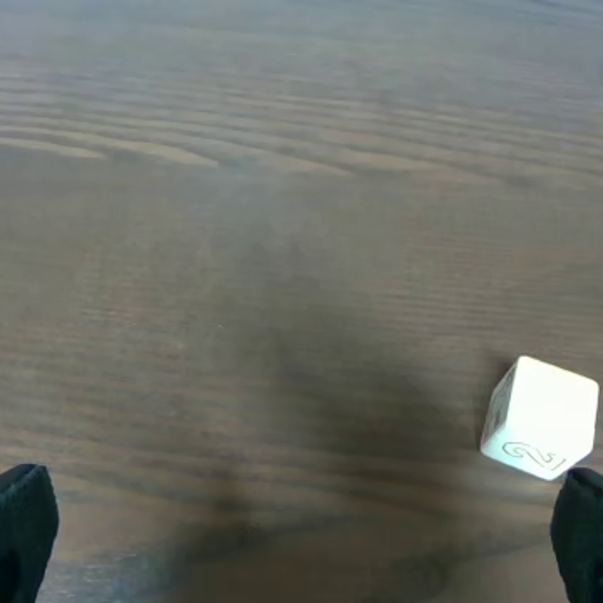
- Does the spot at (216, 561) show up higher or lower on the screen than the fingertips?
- In the image, the spot at (216, 561) appears lower than the fingertips.
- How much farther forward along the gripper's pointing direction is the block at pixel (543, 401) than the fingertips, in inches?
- The block at pixel (543, 401): 3.3 in.
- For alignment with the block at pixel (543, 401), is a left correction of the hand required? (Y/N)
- N
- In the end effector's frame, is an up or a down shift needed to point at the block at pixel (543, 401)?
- Go down.
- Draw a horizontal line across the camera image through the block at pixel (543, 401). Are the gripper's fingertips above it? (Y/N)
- N.
